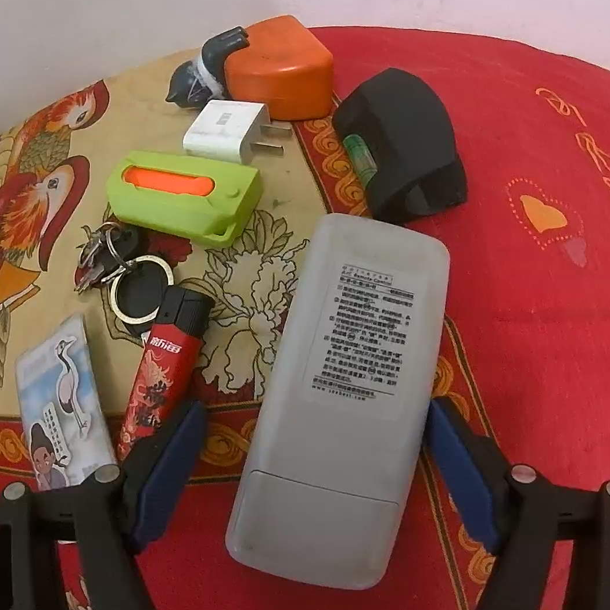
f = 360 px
**Turn this picture through a full turn: is the red lighter then on the right or left of it?**
left

**With a horizontal ruler's zero at the left edge of the photo, which has the smaller reading, the picture card at column 65, row 411 or the white plug?**
the picture card

**To push the red lighter off the nearer of the photo's left and right edges, which side of it do I poke, left or right?**
right

**Taking x as the pixel column, increasing rightward, which object would argmin over x return: the white plug or the picture card at column 65, row 411?**
the picture card

